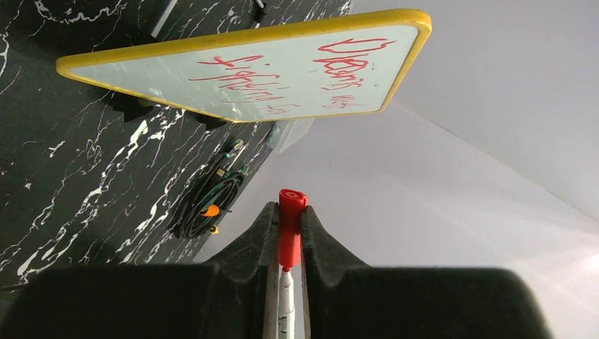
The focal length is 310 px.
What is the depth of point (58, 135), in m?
0.230
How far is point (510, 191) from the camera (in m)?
0.866
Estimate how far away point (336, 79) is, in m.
0.230
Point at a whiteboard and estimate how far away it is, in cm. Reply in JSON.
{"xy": [302, 70], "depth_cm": 20.3}
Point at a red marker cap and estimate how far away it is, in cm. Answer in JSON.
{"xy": [292, 198], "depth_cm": 13.3}
